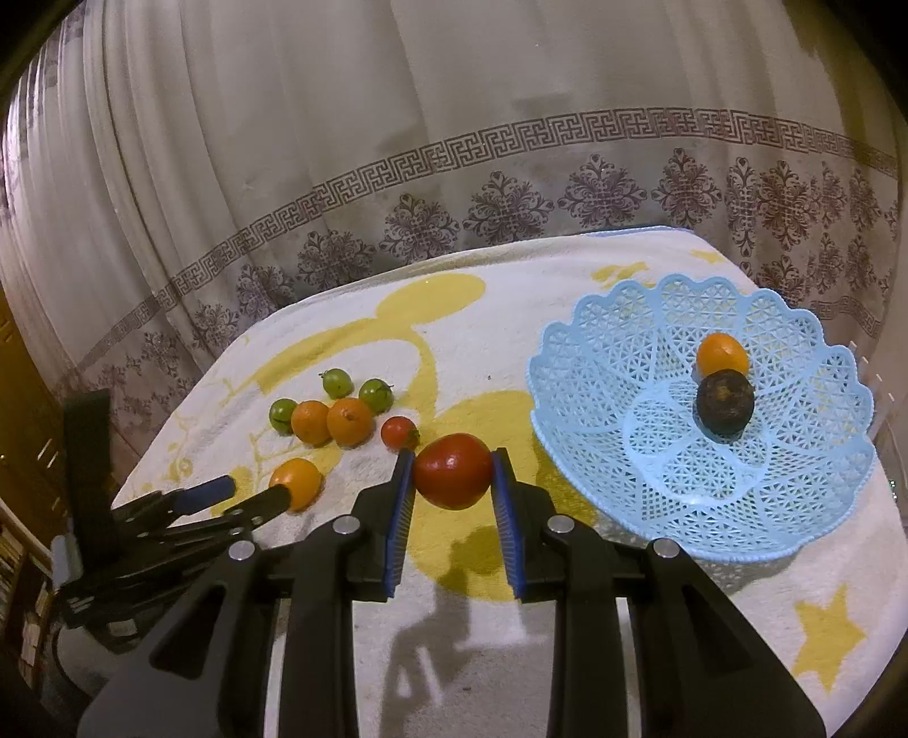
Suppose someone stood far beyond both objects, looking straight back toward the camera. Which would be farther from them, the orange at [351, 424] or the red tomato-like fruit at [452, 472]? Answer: The red tomato-like fruit.
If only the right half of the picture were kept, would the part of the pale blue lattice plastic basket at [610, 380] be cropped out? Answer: No.
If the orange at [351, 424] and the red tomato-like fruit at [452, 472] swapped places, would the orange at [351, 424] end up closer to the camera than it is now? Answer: Yes.
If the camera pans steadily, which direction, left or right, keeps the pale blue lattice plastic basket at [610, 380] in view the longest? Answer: Right.
